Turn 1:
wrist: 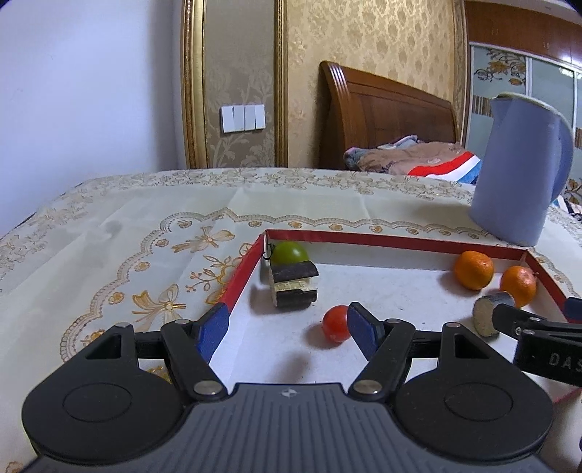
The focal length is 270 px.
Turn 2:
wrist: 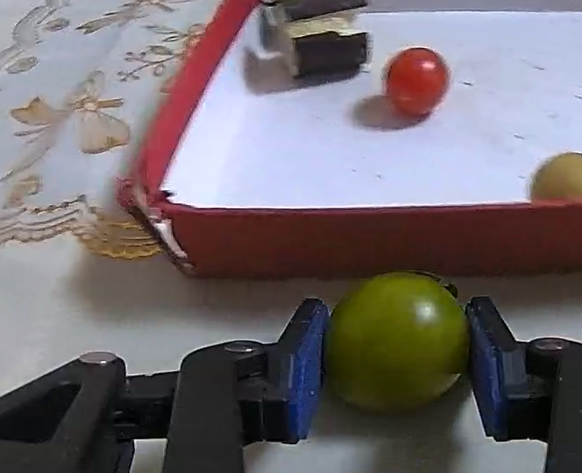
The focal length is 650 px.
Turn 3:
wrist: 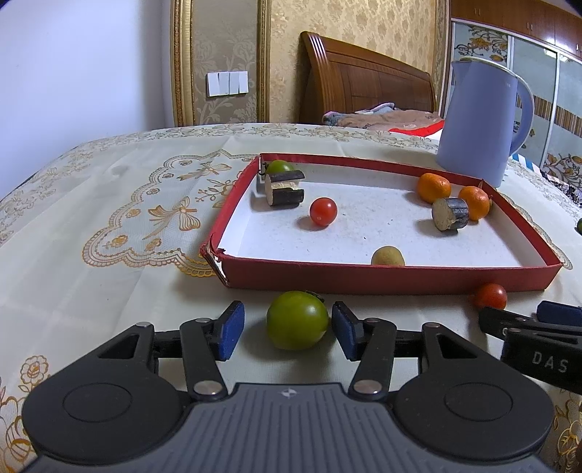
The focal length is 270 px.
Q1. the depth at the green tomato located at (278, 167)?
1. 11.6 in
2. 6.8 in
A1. 1

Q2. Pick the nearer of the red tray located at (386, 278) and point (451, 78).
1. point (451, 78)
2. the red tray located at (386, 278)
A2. 2

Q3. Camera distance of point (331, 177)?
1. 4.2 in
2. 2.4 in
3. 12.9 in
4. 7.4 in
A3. 3

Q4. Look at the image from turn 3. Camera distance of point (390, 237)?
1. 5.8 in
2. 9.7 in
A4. 2

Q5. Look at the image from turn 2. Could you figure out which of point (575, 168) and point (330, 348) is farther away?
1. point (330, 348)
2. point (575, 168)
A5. 2

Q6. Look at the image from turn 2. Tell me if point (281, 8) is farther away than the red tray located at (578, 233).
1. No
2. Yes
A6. 2

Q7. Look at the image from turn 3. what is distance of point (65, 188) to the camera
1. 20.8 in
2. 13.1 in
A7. 2

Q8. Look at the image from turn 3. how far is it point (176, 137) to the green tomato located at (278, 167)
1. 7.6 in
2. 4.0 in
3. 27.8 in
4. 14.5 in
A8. 4

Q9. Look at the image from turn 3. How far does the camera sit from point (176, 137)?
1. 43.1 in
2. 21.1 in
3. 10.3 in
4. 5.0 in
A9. 2

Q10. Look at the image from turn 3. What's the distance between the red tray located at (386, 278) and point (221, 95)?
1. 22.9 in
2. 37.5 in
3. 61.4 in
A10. 2

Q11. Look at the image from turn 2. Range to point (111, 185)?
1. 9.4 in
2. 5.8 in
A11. 1

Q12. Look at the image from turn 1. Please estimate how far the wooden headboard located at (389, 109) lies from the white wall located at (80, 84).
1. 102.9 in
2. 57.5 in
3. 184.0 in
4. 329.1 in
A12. 2

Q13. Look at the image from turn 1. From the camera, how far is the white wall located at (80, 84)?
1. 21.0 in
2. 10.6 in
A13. 1

